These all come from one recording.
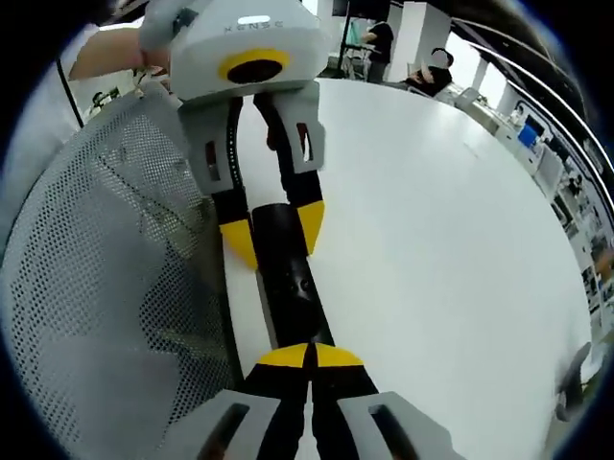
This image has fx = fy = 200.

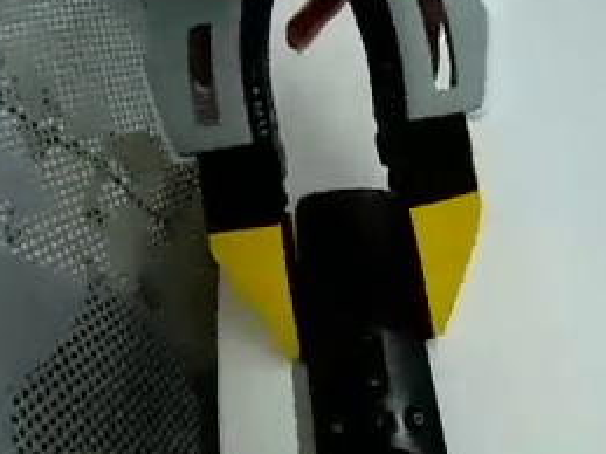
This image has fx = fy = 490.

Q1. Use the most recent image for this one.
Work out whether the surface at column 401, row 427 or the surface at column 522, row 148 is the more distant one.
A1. the surface at column 522, row 148

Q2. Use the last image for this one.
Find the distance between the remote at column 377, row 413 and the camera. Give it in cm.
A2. approximately 14.1 cm

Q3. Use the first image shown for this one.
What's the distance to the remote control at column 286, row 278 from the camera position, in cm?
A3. approximately 14.7 cm

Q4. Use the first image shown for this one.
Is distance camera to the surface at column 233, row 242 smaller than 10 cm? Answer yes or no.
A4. no

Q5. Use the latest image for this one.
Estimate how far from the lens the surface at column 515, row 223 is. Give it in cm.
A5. approximately 18.0 cm

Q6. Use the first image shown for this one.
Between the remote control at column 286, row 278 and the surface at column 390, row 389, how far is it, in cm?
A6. approximately 12.1 cm

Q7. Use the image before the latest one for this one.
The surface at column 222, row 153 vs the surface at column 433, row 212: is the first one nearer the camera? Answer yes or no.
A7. yes

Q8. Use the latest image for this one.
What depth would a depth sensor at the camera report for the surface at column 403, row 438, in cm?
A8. approximately 13.5 cm

